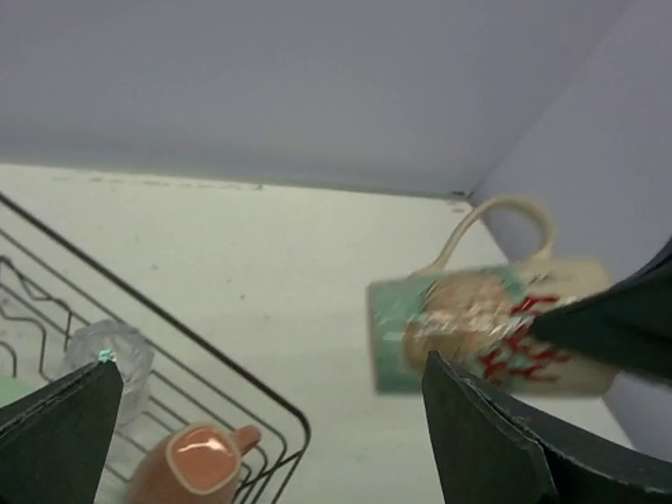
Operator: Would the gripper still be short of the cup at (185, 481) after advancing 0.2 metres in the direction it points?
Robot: no
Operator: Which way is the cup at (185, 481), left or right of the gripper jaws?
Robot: left
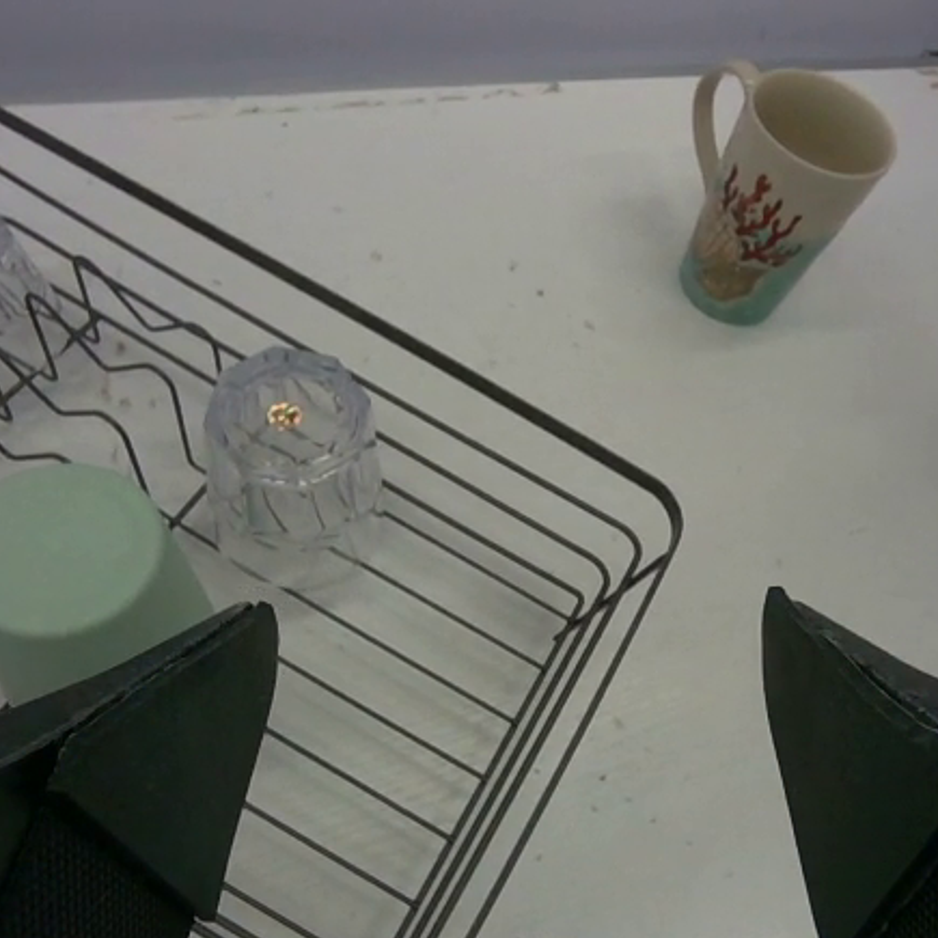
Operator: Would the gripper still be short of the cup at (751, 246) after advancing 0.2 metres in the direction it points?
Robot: yes
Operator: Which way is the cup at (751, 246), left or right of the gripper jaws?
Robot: right
